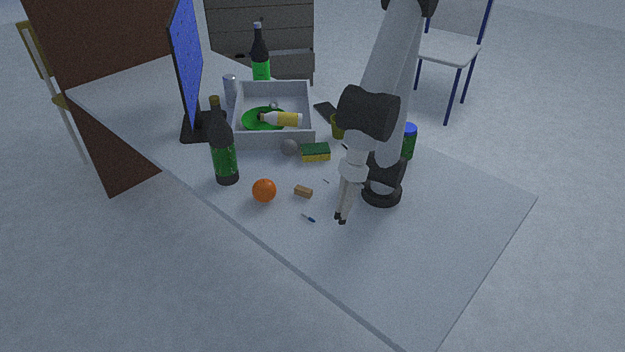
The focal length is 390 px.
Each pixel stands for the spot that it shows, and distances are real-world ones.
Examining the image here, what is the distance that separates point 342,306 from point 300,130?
659mm

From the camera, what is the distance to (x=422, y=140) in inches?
103.90

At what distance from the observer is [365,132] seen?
2.578 feet

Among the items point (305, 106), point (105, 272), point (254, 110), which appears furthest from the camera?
point (105, 272)

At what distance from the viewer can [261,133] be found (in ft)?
4.542

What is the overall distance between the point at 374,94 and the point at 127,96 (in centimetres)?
134.2

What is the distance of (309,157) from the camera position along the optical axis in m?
1.362

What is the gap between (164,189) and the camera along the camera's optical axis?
2.242 m

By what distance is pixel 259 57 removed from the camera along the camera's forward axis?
1632 millimetres

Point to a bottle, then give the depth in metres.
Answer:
(282, 119), 1.408 metres

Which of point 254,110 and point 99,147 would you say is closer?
point 254,110

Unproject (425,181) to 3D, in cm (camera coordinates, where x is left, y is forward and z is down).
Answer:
(-37.3, 130.2, 2.0)

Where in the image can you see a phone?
[325,110]

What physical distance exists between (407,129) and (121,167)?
1596 mm

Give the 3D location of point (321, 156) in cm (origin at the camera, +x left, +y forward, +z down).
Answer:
(-3.0, 136.6, -6.9)

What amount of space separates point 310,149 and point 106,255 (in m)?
1.201

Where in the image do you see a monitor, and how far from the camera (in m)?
[188, 70], 1.272 m

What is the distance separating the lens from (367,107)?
76.3cm

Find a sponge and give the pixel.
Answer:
[315,151]

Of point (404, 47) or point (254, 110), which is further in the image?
point (254, 110)

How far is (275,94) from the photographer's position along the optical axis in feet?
5.644
